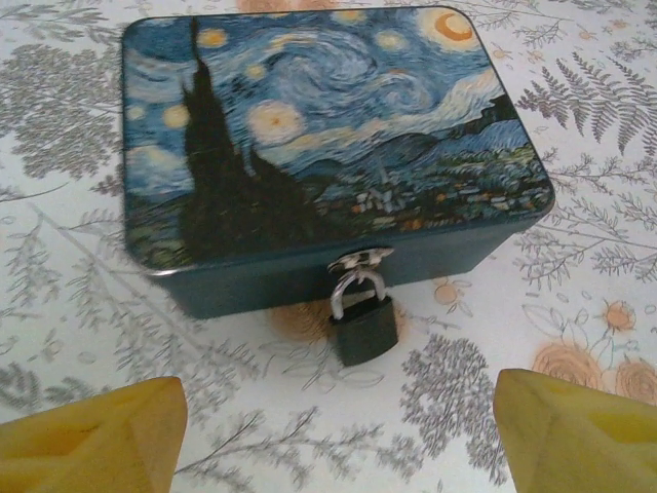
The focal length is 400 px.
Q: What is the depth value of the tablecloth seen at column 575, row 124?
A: Approx. 29.2 cm.
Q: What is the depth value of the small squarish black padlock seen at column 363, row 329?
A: Approx. 18.7 cm.
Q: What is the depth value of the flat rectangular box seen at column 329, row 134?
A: Approx. 16.9 cm.
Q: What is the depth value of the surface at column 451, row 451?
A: Approx. 19.3 cm.
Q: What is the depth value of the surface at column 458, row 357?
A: Approx. 21.2 cm.
